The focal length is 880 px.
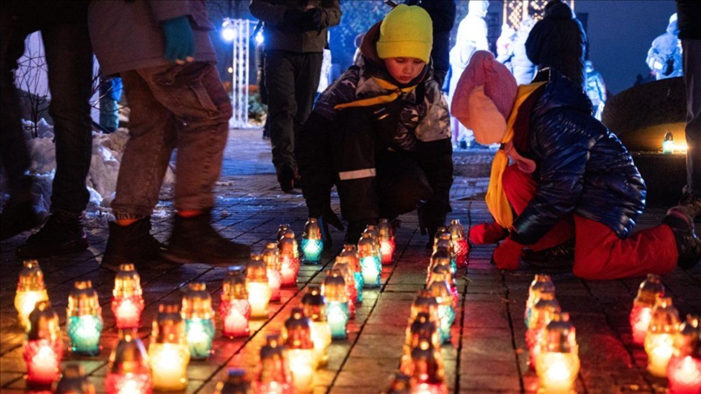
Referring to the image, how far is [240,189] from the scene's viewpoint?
32.2 ft

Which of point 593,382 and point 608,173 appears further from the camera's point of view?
point 608,173

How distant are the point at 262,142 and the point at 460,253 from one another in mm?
15337

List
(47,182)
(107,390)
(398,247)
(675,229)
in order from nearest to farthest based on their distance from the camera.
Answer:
(107,390)
(675,229)
(398,247)
(47,182)

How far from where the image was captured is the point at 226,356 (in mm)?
3303

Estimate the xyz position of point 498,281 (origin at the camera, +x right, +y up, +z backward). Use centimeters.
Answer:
(80, -46, -476)

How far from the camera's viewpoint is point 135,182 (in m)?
4.80

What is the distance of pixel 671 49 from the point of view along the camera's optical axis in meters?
17.3

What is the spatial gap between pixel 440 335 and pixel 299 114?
17.8 feet

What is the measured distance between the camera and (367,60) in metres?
5.78

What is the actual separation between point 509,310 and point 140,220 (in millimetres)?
2107

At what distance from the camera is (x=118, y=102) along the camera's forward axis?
15148mm

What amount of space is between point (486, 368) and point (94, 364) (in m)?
1.43

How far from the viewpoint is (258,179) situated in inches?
437

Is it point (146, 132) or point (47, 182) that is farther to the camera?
point (47, 182)

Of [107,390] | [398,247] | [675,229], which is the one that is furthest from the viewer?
[398,247]

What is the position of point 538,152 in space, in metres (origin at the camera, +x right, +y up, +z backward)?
(1.06, 0.25, -4.92)

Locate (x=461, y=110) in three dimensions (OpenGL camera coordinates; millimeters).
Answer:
(644, 500, -5062)

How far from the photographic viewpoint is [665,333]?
10.1 ft

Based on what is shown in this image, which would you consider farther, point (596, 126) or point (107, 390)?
point (596, 126)

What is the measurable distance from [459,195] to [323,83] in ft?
47.9

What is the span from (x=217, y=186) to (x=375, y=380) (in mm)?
7207

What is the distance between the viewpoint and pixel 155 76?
15.2ft
